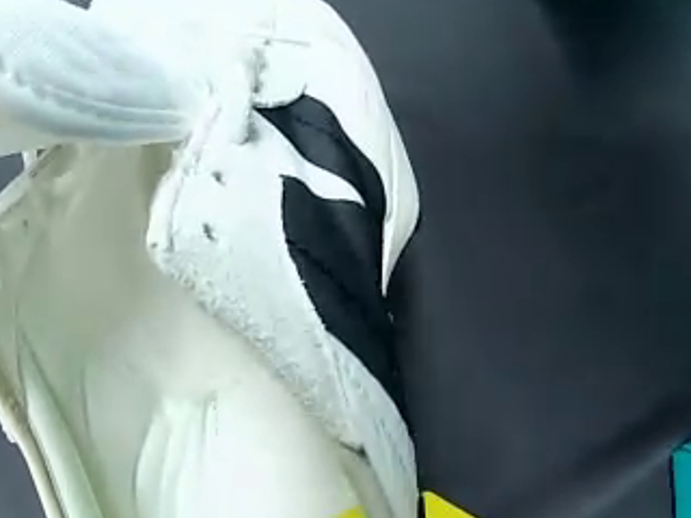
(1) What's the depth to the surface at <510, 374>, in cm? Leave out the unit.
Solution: 24.0
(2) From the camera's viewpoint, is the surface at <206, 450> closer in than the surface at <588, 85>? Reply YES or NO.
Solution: YES
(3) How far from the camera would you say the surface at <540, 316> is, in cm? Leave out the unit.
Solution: 24.6
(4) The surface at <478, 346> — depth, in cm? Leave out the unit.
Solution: 24.6
